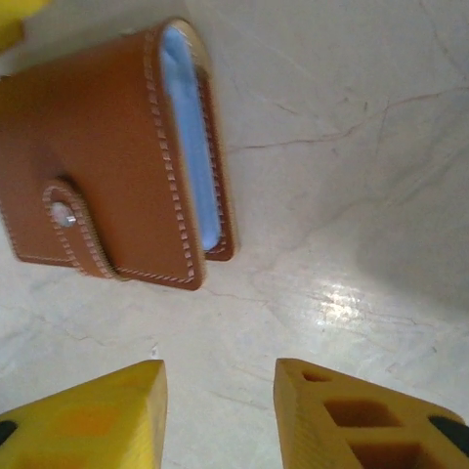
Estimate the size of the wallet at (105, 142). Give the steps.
Real size ≈ 7.8 cm
Edge pixels: (75, 52), (154, 283)
Size in pixels = √((154 - 75)² + (283 - 52)²) = 244 px
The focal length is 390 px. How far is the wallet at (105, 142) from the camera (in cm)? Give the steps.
Distance from the camera = focal length · real size / size in pixels = 390 · 7.8 / 244 = 12.5 cm
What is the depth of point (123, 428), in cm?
6.2
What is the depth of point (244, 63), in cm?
10.6
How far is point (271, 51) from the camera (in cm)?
10.1
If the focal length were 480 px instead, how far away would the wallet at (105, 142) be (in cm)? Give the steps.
Distance from the camera = focal length · real size / size in pixels = 480 · 7.8 / 244 = 15.3 cm
